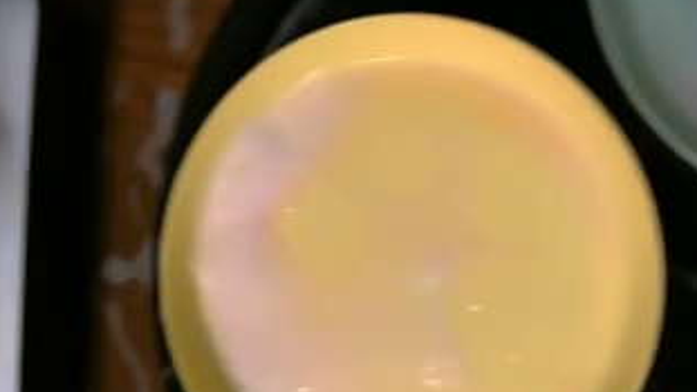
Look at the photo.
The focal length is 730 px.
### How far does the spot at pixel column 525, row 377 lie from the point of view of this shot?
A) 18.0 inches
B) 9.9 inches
B

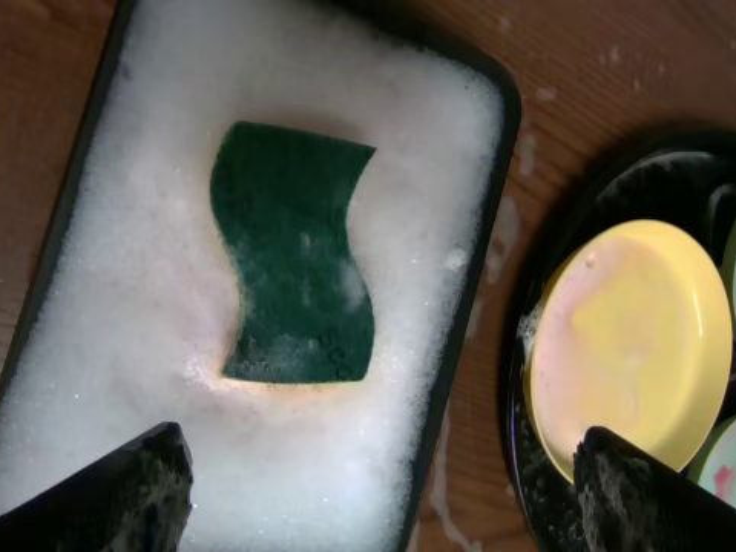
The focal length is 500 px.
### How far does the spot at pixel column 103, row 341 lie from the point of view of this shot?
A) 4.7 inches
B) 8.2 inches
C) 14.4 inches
B

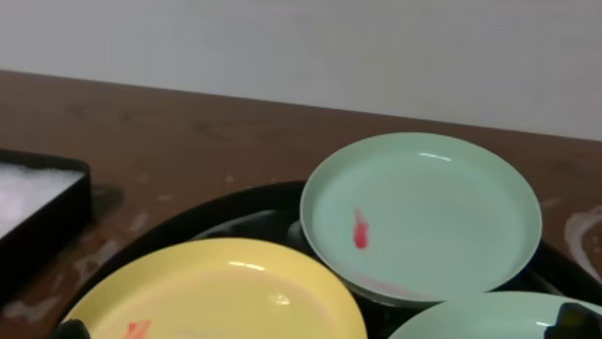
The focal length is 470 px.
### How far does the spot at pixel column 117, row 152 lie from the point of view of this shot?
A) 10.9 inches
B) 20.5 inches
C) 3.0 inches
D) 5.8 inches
B

